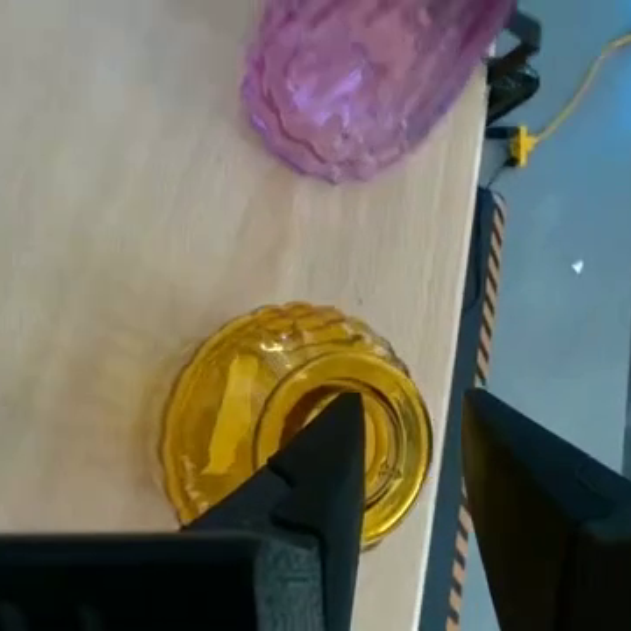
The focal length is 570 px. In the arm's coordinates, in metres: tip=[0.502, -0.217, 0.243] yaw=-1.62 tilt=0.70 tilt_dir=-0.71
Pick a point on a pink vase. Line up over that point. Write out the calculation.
Pink vase: pixel (349, 79)
Spot straight below the gripper: (260, 416)
Offset right in the image ≈ 0.007 m
Offset up in the image ≈ 0.098 m
Image right, in the arm's axes = (cos(yaw), sin(yaw)) = (cos(-1.62), sin(-1.62)) = (-0.049, -0.999)
Image up, in the arm's axes = (-sin(yaw), cos(yaw)) = (0.999, -0.049)
Move = offset right · image right + offset up · image up = 0.007 · (-0.049, -0.999) + 0.098 · (0.999, -0.049) = (0.098, -0.012) m
New position = tip + move = (0.502, -0.217) + (0.098, -0.012) = (0.600, -0.229) m
Distance to move = √(0.098² + (-0.012)²) = 0.099 m
Lined up before the move (within 0.02 m)? 0.099 ≥ 0.02, so no
